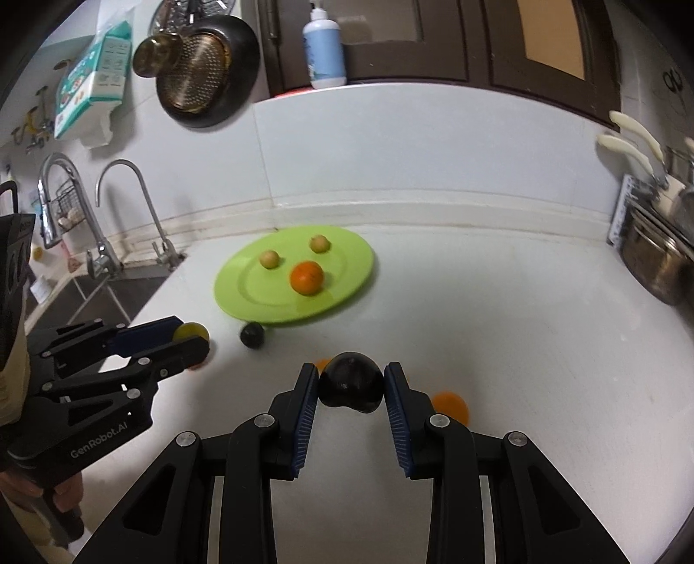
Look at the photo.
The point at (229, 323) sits 29.9 cm from the camera.
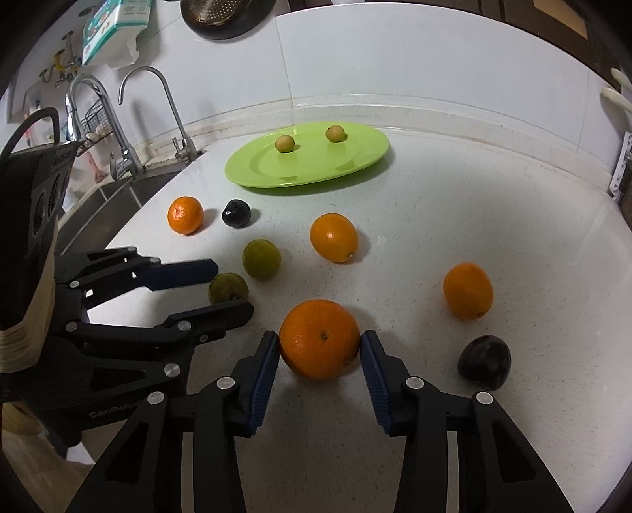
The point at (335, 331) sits 10.8 cm from the camera.
